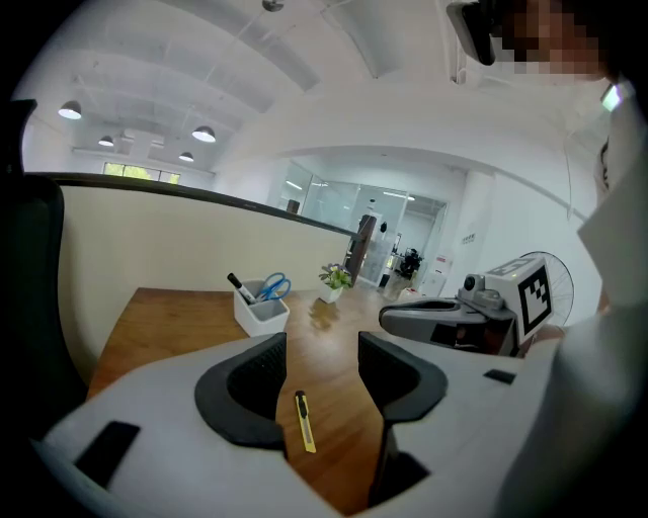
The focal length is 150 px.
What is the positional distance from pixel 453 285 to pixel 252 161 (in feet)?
15.24

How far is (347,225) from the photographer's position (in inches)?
154.57

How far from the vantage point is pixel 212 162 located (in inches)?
153.69

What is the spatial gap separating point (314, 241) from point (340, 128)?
2019 mm

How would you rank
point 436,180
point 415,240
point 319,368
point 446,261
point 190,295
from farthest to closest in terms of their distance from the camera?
point 415,240 > point 436,180 > point 446,261 > point 190,295 > point 319,368

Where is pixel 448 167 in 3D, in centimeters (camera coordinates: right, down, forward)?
(258.8, -190.3, 239.8)

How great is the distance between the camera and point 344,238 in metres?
1.15

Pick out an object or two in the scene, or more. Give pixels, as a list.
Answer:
- knife (305, 422)

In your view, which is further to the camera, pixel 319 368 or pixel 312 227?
pixel 312 227

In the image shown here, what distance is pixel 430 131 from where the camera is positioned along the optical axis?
1.19 metres

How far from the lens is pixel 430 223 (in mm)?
3609

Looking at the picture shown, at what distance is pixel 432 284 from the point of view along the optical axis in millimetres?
2111

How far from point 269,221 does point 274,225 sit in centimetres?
3.1

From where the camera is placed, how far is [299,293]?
0.56m

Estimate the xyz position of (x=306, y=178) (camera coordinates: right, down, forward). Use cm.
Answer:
(-49.6, -217.4, 387.6)

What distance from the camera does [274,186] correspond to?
3098mm

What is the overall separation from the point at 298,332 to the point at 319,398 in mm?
172

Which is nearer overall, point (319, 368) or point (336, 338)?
point (319, 368)
